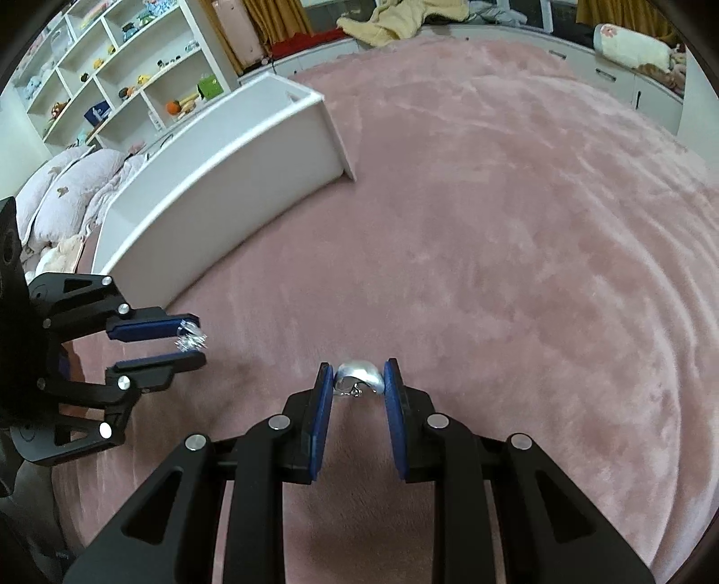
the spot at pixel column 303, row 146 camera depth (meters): 0.215
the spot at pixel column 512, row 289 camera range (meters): 0.155
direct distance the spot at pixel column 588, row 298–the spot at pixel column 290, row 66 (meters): 1.730
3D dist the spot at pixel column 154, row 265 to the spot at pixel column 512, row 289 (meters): 0.302
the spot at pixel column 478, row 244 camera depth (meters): 0.179
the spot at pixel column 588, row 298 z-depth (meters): 0.132
